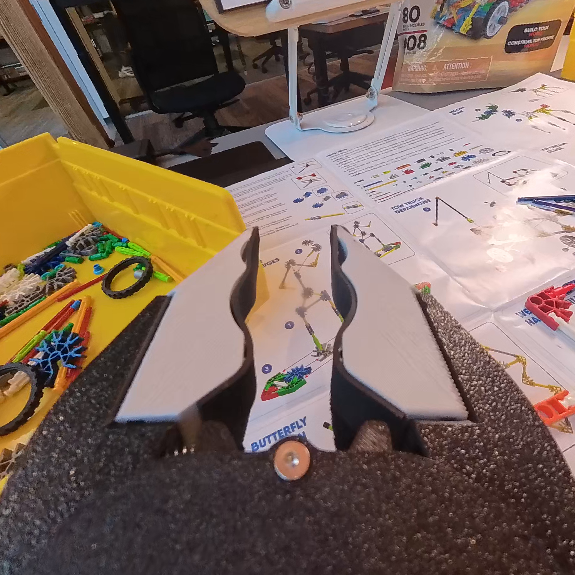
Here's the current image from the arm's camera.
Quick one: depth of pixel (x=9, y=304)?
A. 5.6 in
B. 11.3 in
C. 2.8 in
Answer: B
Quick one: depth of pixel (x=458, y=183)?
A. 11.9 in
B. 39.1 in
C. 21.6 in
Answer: A
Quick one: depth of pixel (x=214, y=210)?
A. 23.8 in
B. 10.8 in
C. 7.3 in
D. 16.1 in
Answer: C
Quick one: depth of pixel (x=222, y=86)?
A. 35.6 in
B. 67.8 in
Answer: B
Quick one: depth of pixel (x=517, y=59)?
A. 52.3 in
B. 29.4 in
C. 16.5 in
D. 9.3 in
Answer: C
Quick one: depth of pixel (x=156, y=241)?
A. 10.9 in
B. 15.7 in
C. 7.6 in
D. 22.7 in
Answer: A
